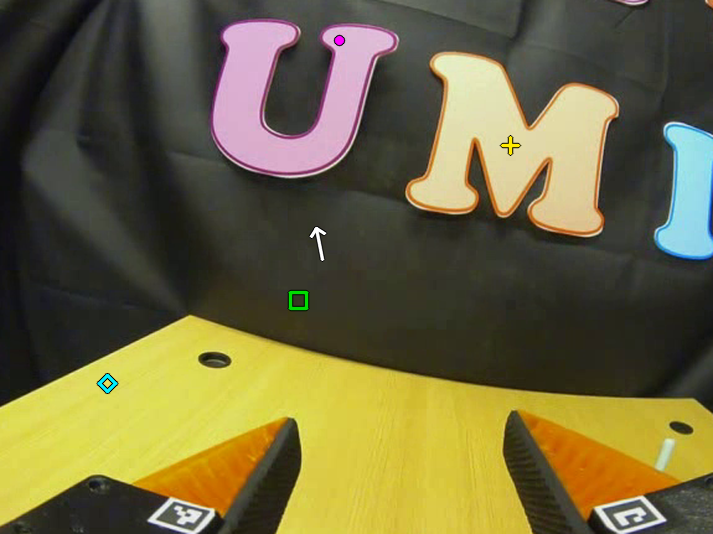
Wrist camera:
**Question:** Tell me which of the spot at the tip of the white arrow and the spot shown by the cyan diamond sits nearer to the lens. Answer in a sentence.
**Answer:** When the spot at the tip of the white arrow and the spot shown by the cyan diamond are compared by distance to the camera, the closer is the spot shown by the cyan diamond.

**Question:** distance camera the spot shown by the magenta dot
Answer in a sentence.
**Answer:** The camera's distance to the spot shown by the magenta dot comes out to 55.9 cm.

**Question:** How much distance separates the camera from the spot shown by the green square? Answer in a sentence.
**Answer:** Looking through the camera, the spot shown by the green square is about 69.4 cm away.

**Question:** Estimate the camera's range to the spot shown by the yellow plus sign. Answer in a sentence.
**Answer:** From the look of it, the spot shown by the yellow plus sign is 56.9 cm from the camera.

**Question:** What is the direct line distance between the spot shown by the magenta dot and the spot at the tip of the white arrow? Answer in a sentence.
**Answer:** The Euclidean distance from the spot shown by the magenta dot to the spot at the tip of the white arrow measures 36.5 cm.

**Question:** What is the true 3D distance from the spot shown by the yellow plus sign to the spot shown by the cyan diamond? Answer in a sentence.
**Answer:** Measured point to point, the spot shown by the yellow plus sign and the spot shown by the cyan diamond are 73.3 cm apart.

